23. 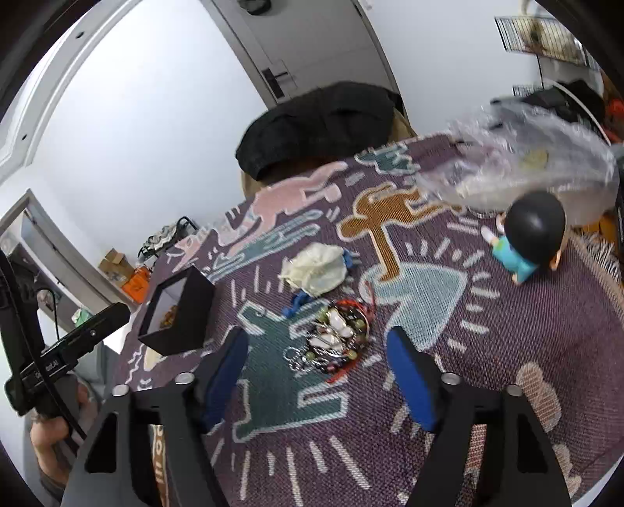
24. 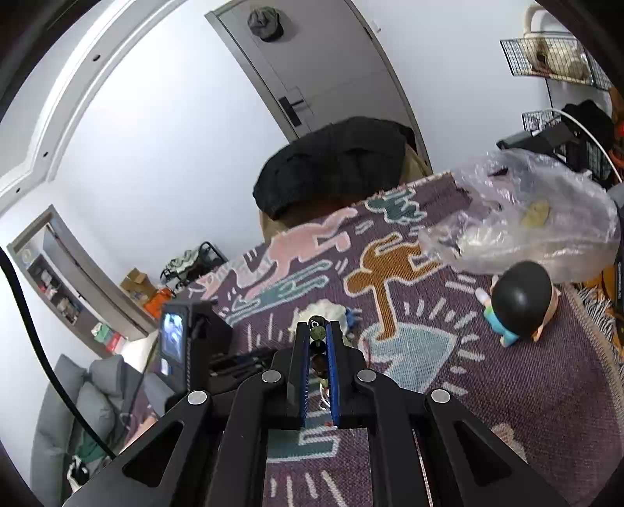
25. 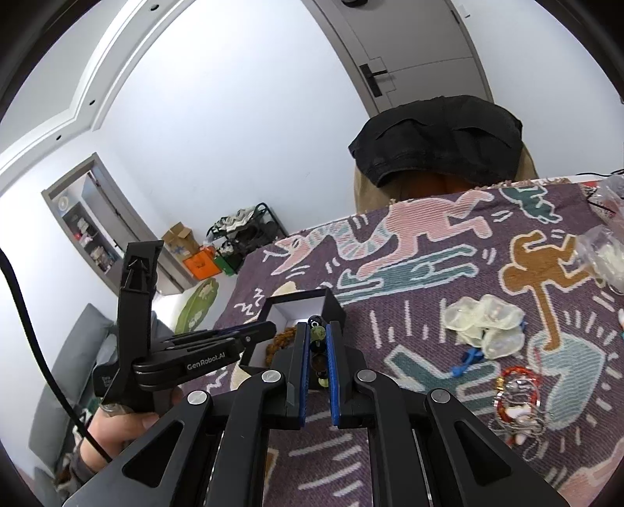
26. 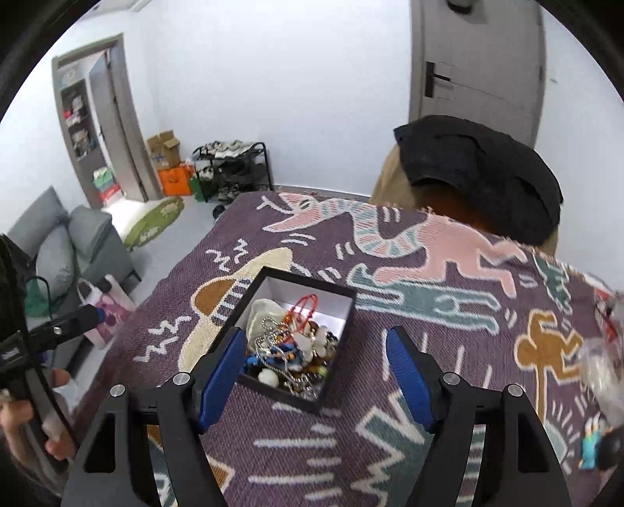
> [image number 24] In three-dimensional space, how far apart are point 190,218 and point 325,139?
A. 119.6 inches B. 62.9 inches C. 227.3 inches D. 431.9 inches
B
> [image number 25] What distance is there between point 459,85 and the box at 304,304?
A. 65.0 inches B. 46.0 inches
A
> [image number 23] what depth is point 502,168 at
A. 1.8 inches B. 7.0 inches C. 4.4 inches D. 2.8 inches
B
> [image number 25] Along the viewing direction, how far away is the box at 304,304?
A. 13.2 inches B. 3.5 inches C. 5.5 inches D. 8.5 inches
A
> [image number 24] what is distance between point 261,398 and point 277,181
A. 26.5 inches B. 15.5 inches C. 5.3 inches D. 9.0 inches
A
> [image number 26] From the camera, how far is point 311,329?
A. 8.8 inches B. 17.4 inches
A
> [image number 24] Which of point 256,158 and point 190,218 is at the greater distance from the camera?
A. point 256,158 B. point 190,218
B
